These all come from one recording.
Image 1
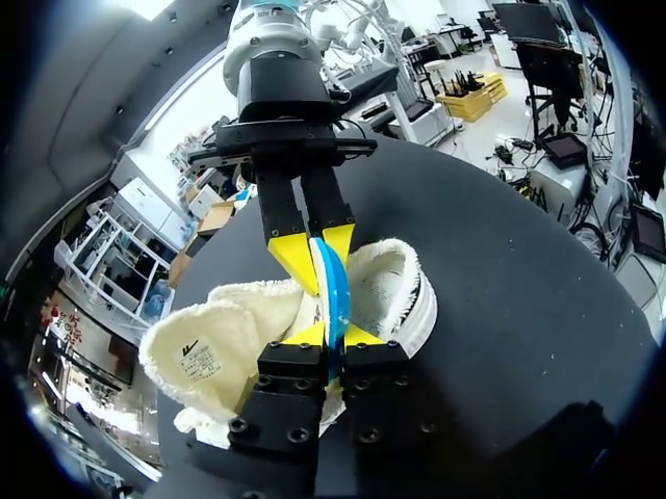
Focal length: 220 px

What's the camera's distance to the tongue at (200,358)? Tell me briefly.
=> The tongue at (200,358) sits about 3.9 inches away.
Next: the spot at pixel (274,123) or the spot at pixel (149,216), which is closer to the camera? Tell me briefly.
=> That would be the spot at pixel (274,123).
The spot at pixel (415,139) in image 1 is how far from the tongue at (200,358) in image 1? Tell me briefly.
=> It's about 62.0 inches.
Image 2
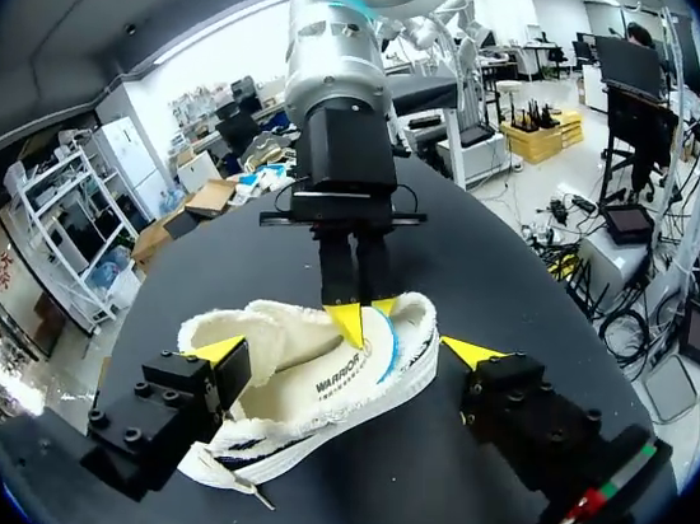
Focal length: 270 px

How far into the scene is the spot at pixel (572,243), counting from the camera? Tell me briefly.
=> 40.3 inches, roughly.
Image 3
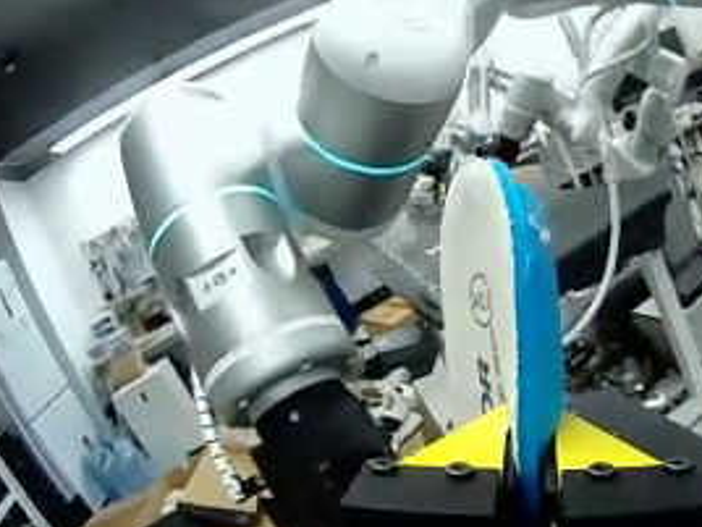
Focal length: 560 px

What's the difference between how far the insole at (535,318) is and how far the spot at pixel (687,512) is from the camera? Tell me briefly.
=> Around 1.5 inches deeper.
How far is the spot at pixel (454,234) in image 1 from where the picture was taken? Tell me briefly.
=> About 6.8 inches.
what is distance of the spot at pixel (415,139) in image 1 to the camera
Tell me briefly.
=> Close to 51.7 inches.
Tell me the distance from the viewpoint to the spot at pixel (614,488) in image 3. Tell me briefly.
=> It's roughly 3.2 inches from the lens.
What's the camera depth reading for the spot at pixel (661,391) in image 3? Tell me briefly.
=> 62.2 inches, roughly.
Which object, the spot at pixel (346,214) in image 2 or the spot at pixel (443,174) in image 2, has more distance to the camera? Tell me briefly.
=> The spot at pixel (443,174) in image 2 is farther.
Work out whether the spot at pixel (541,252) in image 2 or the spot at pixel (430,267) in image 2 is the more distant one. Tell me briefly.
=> I think the spot at pixel (541,252) in image 2.
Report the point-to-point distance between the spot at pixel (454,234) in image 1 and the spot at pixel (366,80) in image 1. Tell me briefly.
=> I get 46.4 inches.
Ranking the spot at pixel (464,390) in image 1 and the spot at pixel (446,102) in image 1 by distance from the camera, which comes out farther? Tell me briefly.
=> That would be the spot at pixel (446,102) in image 1.
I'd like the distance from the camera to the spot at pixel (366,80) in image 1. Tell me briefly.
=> The camera is 37.3 inches from the spot at pixel (366,80) in image 1.
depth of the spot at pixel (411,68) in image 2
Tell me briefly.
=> The depth is 126.7 inches.
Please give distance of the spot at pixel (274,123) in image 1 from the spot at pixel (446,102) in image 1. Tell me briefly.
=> 84.7 inches or so.
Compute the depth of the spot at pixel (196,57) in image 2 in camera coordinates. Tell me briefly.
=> The depth is 116.3 inches.
